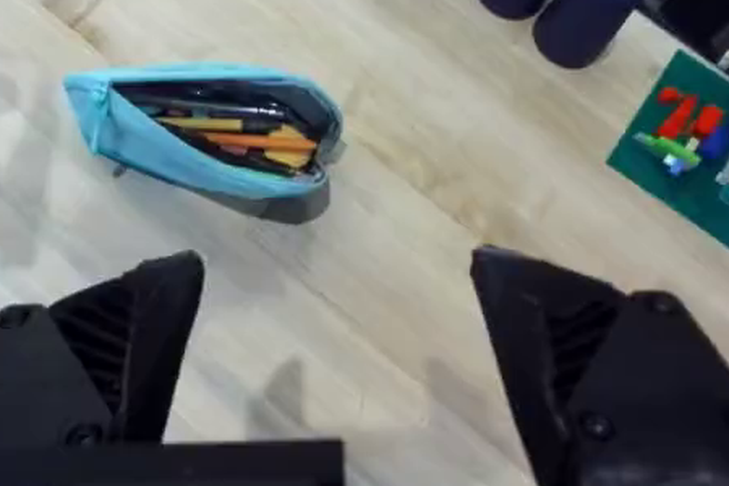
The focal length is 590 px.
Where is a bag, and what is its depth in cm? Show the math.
Location: (123, 99)
Opposite edges: (75, 110), (335, 143)
Span in pixels = √((335 − 75)² + (143 − 110)²) = 262 px
Real span ≈ 21.9 cm
Depth = focal length × real span / span in pixels = 590 × 21.9 / 262 = 49.3 cm
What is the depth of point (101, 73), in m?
0.456
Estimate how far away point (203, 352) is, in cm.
49.7
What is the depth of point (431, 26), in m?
0.599
